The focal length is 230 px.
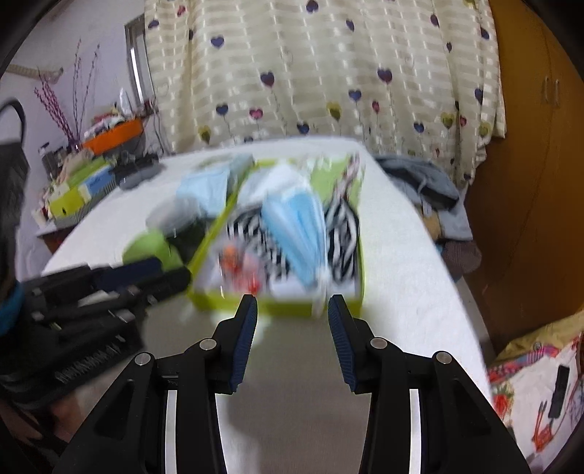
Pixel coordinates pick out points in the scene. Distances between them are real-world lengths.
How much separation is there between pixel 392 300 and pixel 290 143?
0.502 m

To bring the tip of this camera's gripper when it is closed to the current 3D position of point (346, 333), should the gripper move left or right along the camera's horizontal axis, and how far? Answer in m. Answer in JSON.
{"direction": "right", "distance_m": 0.021}

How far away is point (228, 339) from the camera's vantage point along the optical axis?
8.2 centimetres

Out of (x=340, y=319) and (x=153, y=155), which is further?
(x=153, y=155)

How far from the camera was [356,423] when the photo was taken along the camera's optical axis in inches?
4.29

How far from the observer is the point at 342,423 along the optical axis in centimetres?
11.1

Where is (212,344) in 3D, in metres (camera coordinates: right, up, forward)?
(-0.029, -0.038, 0.075)

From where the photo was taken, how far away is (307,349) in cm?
15.9

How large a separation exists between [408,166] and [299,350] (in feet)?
2.218

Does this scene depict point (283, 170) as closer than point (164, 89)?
Yes

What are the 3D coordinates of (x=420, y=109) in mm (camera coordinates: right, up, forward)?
(485, 506, 623)

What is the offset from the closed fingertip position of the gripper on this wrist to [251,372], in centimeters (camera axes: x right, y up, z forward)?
(-3.0, -6.0, 1.9)

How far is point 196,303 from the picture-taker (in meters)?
0.186

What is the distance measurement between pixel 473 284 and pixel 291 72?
123.1 centimetres

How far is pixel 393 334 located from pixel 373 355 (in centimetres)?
10.4

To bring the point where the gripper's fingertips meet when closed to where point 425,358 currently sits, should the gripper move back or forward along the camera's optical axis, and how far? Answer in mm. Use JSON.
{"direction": "back", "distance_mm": 62}

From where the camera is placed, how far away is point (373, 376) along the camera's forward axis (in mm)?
64

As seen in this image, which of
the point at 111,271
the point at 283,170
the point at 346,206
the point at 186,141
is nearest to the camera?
the point at 111,271

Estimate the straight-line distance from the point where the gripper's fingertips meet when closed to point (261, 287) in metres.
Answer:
0.062

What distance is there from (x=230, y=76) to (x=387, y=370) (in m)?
0.850

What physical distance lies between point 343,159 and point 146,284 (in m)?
0.218

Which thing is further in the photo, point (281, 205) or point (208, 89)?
point (208, 89)

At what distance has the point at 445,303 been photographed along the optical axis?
6.51 inches

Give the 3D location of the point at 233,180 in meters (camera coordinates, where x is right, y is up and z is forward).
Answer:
(-0.078, 0.087, 0.293)

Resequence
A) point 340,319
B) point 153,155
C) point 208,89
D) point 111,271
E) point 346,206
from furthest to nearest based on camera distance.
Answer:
point 208,89 > point 153,155 > point 346,206 > point 111,271 > point 340,319

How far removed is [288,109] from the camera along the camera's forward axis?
67.1 cm

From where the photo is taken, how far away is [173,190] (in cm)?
42.9
